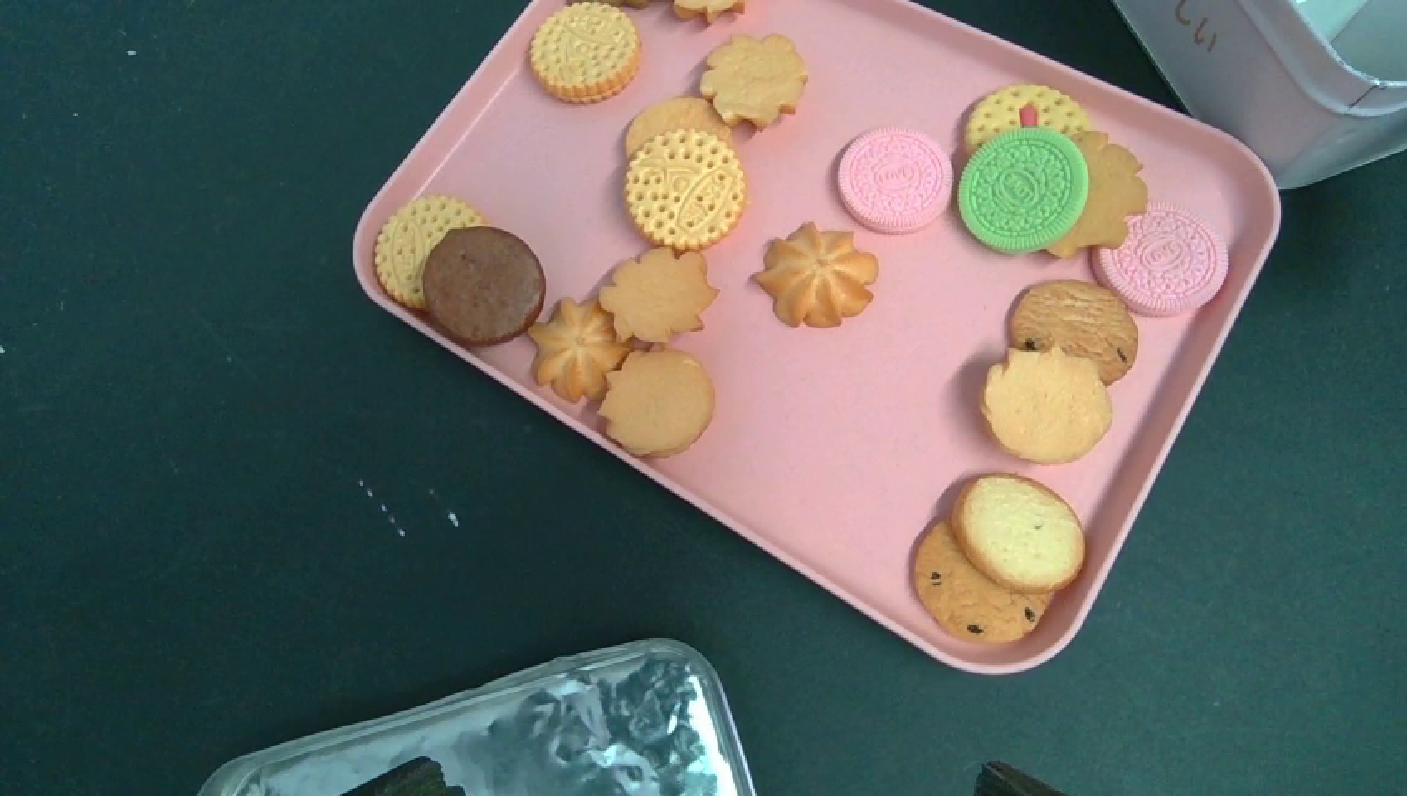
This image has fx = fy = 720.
d(the white compartment box at (1281, 70), the pink tray at (842, 446)): 0.193 m
object width the dark brown cookie at (485, 281): 0.043 m
